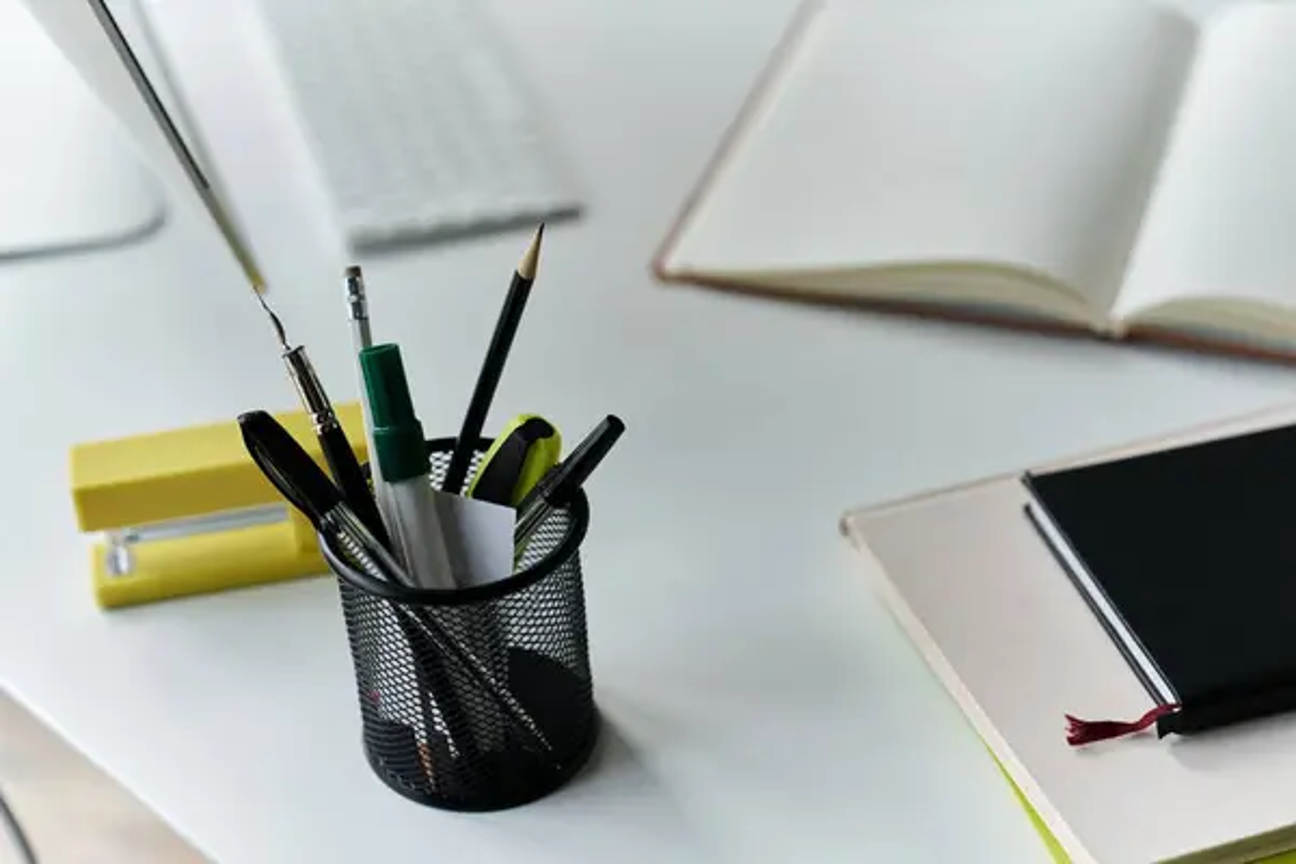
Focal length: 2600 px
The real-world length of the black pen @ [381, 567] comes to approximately 138 mm.
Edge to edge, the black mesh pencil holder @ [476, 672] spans 74 mm.
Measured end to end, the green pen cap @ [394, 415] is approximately 41 mm.
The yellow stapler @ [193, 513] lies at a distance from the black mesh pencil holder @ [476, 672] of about 166 mm.
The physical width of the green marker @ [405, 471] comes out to 15 mm.
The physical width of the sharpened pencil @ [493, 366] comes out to 7 mm.
